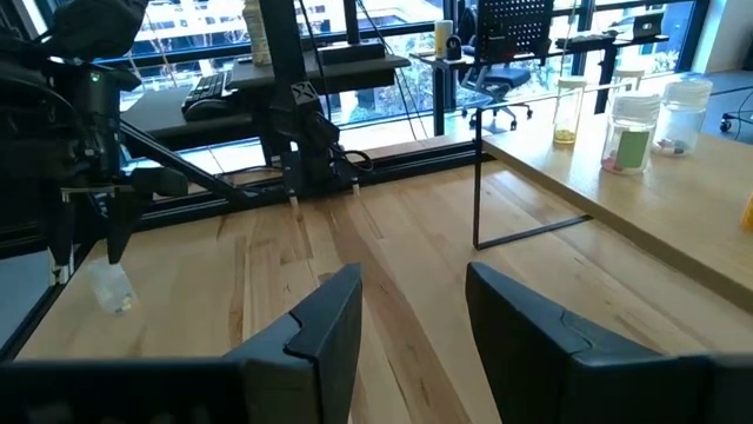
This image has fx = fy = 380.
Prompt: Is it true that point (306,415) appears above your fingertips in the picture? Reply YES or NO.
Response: NO

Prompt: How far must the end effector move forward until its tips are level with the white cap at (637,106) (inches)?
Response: about 8.1 in

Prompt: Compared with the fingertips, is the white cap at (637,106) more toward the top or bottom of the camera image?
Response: top

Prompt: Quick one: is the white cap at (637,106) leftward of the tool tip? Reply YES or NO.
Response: NO

